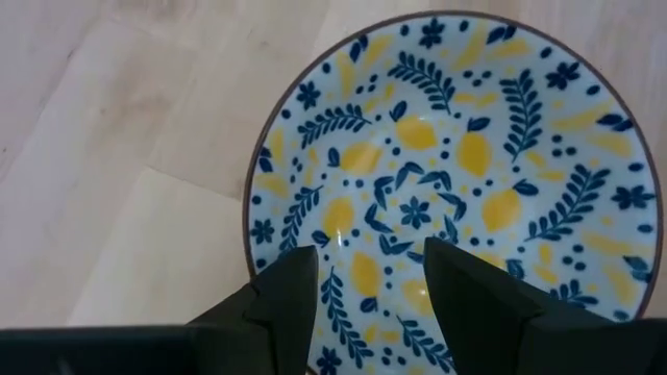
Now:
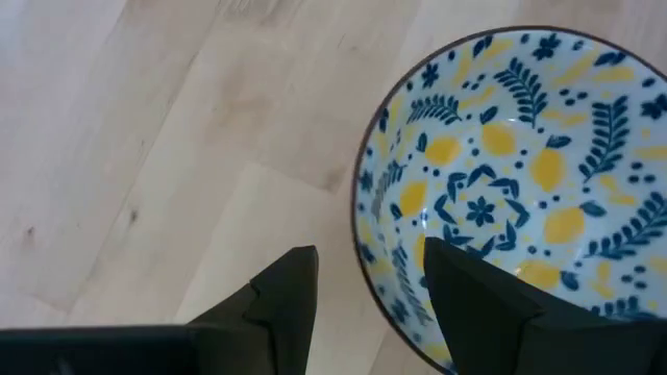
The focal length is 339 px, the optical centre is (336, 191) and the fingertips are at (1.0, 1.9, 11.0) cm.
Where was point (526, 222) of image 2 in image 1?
[464, 213]
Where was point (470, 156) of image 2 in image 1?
[392, 157]
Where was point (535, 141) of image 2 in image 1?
[454, 127]
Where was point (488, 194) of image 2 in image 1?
[419, 192]
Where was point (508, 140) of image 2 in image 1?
[426, 131]
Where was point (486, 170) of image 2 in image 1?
[412, 167]
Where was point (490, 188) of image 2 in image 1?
[420, 185]
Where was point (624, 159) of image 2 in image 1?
[544, 134]
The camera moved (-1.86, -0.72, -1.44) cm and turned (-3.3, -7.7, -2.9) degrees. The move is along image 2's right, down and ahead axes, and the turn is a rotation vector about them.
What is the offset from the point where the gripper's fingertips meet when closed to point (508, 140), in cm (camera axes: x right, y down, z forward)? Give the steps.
Match in image 1: (426, 131)
Lens distortion: small
Corrected for the turn = (426, 131) rotated by (3.3, 7.7, 2.9) degrees = (482, 113)
Disparity in y = 113 - 140 = -27 px
Pixels from centre = 113 - 191 = -78 px
Depth = (focal length × move down - pixels from centre × move ahead) / disparity = (339 × (-0.72) - (-78) × (-1.44)) / (-27) = (-244.08 - 112.32) / (-27) = -356.4 / (-27) = 13.2 cm
Right of the camera = (x - centre x) × depth / focal length = (508 - 336) × 13.2 / 339 = 6.7 cm
Down from the camera = (y - centre y) × depth / focal length = (140 - 191) × 13.2 / 339 = -2.0 cm
Offset = (right, down, depth) - fingertips = (6.7, -2.0, 13.2) - (1.0, 1.9, 11.0) = (5.7, -3.9, 2.2) cm
Would closing now pinch that exact spot? no
